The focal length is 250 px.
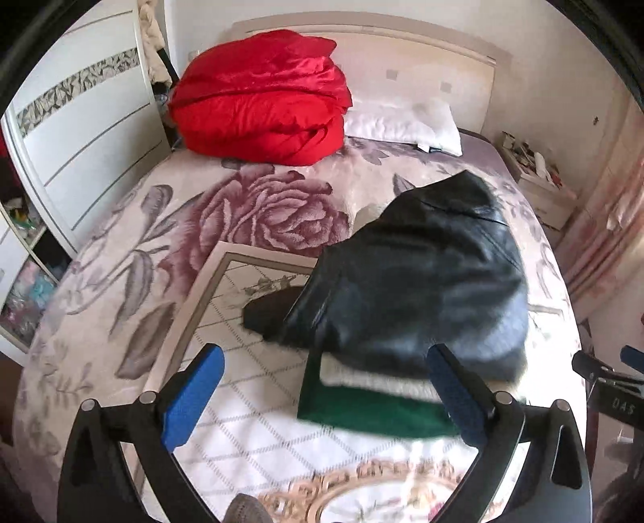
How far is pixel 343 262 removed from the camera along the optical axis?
22.4cm

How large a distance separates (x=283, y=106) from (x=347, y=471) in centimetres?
76.7

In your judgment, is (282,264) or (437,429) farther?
(282,264)

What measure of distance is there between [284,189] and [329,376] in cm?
47.6

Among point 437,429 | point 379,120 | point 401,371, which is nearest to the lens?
point 401,371

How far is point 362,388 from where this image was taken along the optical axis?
0.859ft

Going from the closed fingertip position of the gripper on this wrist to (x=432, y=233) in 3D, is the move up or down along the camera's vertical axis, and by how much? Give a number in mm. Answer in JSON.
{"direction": "up", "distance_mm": 75}

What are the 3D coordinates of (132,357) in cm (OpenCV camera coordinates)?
(-34.8, 15.7, 31.9)

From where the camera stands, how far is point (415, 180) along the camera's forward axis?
2.080 ft

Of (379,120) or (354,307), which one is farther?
(379,120)

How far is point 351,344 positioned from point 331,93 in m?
0.726

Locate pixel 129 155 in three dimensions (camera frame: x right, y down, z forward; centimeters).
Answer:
(-107.4, -62.7, 90.3)

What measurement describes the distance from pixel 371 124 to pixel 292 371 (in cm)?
83.5

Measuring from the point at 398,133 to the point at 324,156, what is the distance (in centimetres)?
31.9

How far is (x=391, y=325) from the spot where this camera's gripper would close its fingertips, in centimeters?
8.5

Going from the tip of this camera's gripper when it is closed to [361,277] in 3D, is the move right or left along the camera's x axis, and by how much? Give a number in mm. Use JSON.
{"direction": "right", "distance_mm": 32}

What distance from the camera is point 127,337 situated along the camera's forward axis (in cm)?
34.1

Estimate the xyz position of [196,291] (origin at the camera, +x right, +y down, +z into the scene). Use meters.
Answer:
(-0.239, 0.039, 0.408)

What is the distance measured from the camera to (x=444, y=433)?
0.841ft

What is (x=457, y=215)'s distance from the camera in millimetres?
250

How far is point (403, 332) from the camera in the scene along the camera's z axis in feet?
0.632

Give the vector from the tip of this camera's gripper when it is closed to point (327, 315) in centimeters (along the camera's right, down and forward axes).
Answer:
(0.2, 0.1, 5.9)

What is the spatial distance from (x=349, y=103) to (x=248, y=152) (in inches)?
16.96

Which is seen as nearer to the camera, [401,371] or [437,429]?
[401,371]

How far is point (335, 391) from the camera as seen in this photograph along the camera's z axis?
0.269 metres

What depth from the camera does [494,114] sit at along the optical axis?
0.813m

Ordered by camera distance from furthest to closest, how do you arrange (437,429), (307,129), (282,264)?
1. (307,129)
2. (282,264)
3. (437,429)
